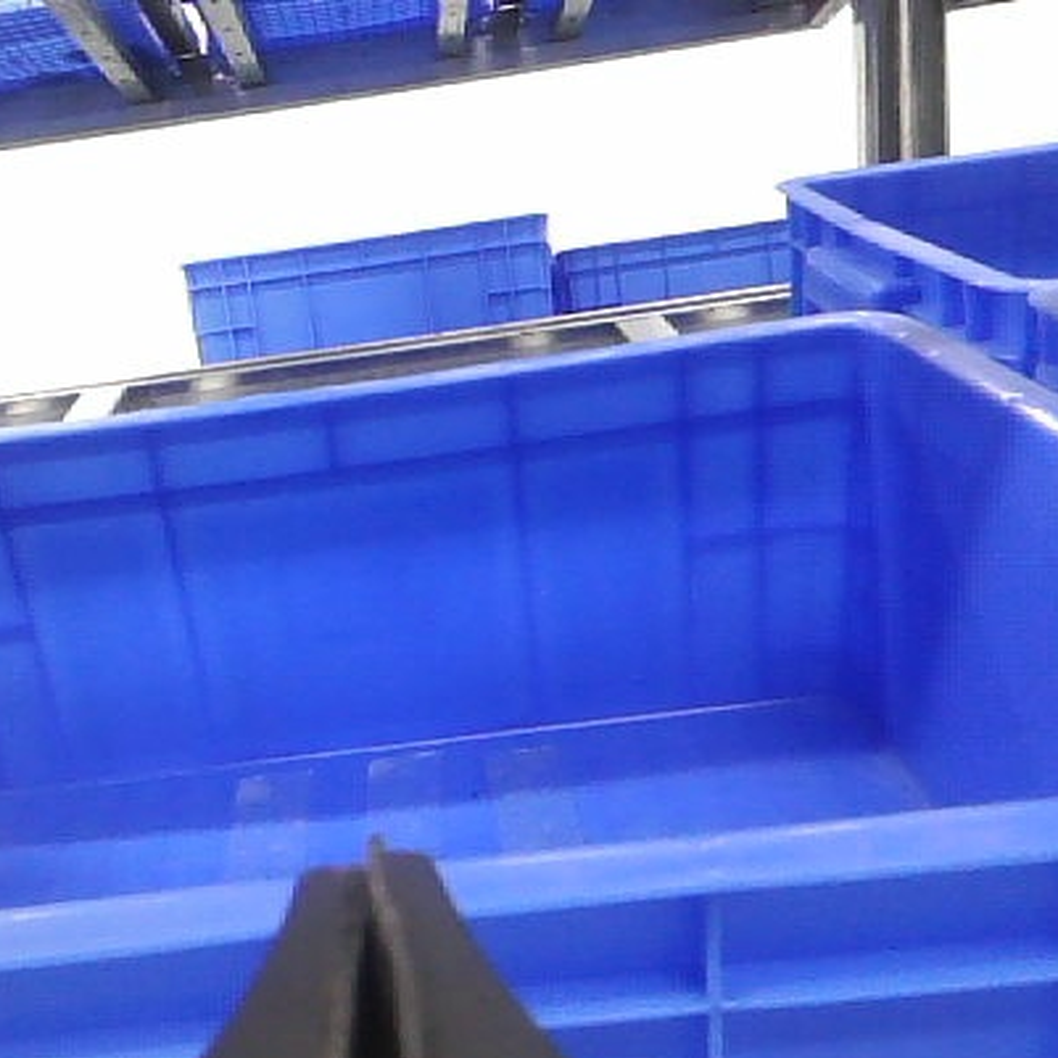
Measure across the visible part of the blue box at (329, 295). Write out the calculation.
True span ≈ 42.6 cm
Opposite edges: (194, 315), (549, 264)
Span in the image = √((549 − 194)² + (315 − 264)²) = 359 px
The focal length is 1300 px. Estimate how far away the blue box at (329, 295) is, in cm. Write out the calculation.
Depth = focal length × true span ÷ span in the image = 1300 × 42.6 ÷ 359 = 154.3 cm
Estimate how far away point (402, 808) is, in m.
0.520
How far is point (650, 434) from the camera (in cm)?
49.9
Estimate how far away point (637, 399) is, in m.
0.494
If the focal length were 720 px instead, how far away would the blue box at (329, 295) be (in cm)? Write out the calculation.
Depth = focal length × true span ÷ span in the image = 720 × 42.6 ÷ 359 = 85.4 cm
